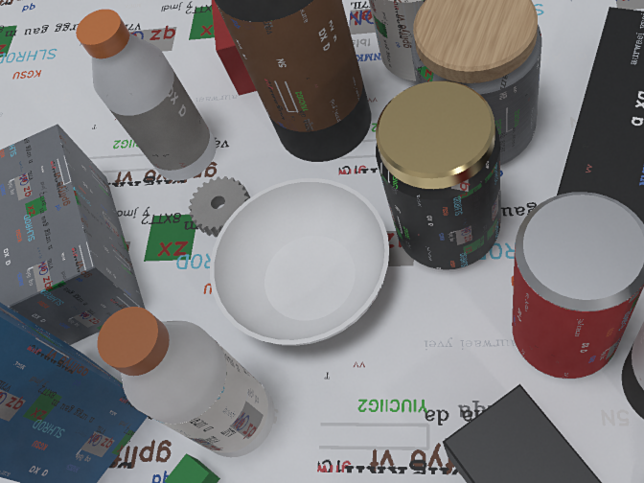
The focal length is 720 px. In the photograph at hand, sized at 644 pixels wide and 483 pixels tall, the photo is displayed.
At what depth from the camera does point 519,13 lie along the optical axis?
43.5cm

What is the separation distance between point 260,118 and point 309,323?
18.9 cm

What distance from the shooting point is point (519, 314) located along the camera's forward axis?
0.396 m

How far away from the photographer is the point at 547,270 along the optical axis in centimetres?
34.5

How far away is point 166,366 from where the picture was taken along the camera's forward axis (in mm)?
351

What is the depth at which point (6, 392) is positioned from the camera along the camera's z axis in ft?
1.213

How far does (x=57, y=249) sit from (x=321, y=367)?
18.9 centimetres

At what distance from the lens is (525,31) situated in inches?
16.86

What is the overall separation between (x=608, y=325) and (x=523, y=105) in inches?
6.73

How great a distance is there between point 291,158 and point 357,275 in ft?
0.393

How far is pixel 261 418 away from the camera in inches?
17.54

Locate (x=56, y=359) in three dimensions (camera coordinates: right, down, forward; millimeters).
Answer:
(-141, 63, 389)

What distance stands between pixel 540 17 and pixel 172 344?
0.404 m

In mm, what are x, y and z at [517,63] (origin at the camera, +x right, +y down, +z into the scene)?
(118, -108, 429)

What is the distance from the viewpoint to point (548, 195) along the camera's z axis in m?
0.498

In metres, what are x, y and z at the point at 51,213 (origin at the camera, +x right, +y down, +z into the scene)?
(-0.181, -0.019, 0.491)

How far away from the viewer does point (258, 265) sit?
0.515 m

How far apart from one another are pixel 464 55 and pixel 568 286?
166 millimetres
